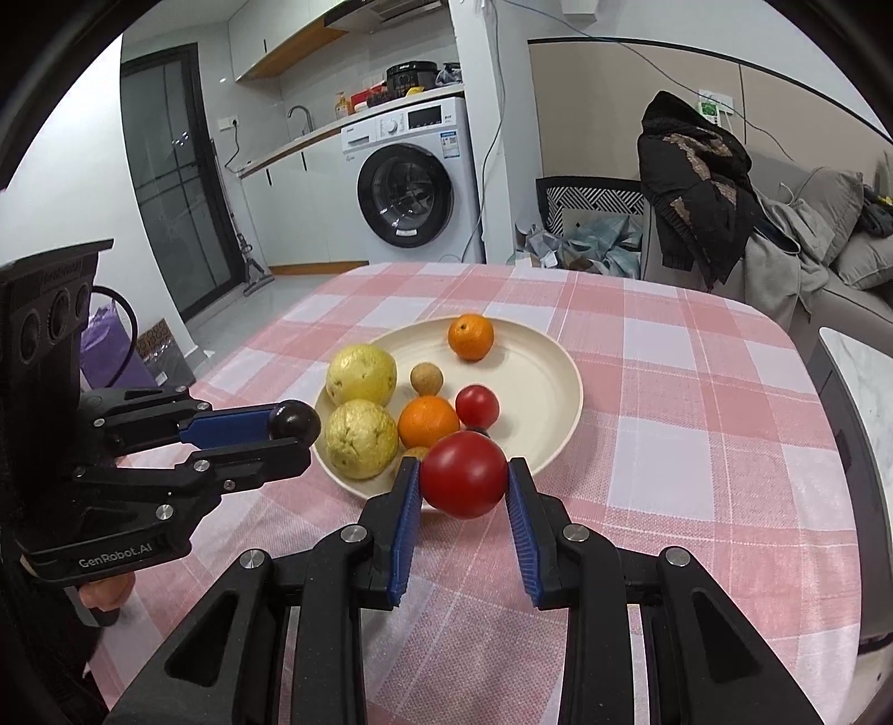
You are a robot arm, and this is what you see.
Prompt: closest to cam between the red tomato at (x=463, y=474) and the pink-and-white checked cloth at (x=702, y=444)?
A: the red tomato B: the pink-and-white checked cloth
Response: A

Prompt: how wide would u say the red tomato at (x=463, y=474) is
A: 0.045 metres B: 0.018 metres C: 0.072 metres D: 0.029 metres
Response: D

Prompt: What's the distance to the small brown fruit at (x=426, y=376) from the camera position?
A: 0.257 metres B: 0.172 metres C: 0.384 metres D: 0.574 metres
Response: A

Prompt: Compute the depth of the wide cream round plate at (x=534, y=381) in camera coordinates.
A: 0.263 metres B: 0.515 metres
Response: A

